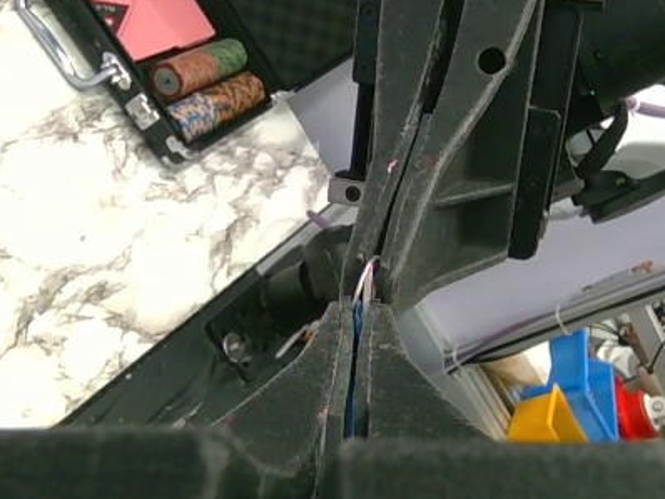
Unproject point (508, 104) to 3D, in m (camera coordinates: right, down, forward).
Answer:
(0.055, -0.046, 0.201)

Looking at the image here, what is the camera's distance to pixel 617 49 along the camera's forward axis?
10.30 inches

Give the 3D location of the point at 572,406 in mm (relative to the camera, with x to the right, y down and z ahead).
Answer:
(404, 265, 1076)

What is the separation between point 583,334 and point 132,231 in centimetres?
86.5

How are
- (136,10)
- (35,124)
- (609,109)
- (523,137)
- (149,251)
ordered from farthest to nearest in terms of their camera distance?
(136,10) > (149,251) > (35,124) > (609,109) > (523,137)

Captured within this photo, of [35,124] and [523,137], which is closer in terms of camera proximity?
[523,137]

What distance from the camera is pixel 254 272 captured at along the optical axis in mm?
709

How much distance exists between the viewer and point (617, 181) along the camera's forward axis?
0.541 m

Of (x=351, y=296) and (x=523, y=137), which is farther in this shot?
(x=523, y=137)

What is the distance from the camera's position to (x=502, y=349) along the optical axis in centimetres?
93.7

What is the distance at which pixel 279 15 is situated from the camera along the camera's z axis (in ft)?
2.615

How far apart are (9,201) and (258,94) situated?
32.7 cm

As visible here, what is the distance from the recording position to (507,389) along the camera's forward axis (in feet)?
3.591

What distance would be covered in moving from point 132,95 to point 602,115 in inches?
18.01

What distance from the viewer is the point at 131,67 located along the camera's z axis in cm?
62.1

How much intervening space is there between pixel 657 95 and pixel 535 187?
328 mm

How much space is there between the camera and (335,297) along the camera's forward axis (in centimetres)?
62.4

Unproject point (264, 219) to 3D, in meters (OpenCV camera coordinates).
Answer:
(-0.076, -0.035, 0.759)

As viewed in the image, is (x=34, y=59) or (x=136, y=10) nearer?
(x=34, y=59)

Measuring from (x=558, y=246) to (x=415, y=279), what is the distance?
2.471ft

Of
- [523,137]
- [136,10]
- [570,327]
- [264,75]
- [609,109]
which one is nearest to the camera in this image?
[523,137]

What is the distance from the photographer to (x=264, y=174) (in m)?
0.793

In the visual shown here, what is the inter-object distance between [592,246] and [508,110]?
0.708 m
